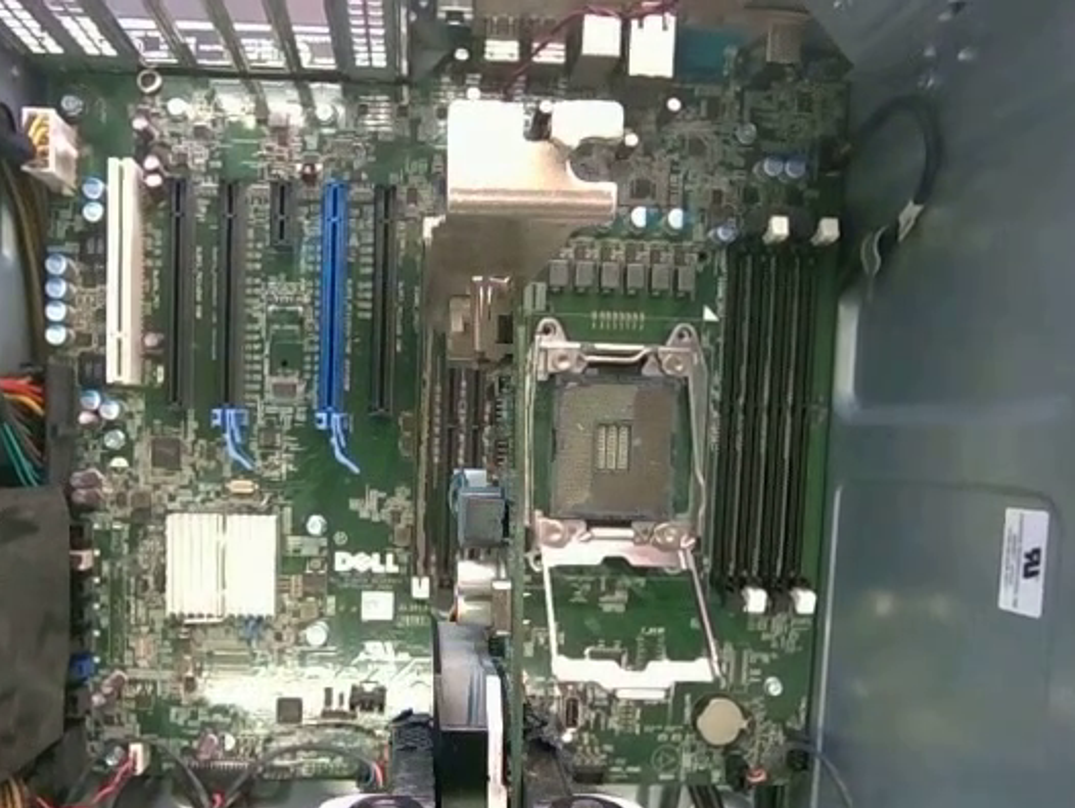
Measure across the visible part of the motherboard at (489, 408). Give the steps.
Actual size ≈ 30.3 cm
Edge pixels: (82, 398), (826, 418)
Size in the image = √((826 - 82)² + (418 - 398)²) = 744 px
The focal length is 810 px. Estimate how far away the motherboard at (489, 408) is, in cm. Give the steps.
Distance from the camera = focal length × actual size / size in the image = 810 × 30.3 / 744 = 33.0 cm
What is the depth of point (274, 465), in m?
0.328
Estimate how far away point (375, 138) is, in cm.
32.0
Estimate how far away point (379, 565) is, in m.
0.332
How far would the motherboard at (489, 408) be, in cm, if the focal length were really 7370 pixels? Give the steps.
Distance from the camera = focal length × actual size / size in the image = 7370 × 30.3 / 744 = 300.1 cm
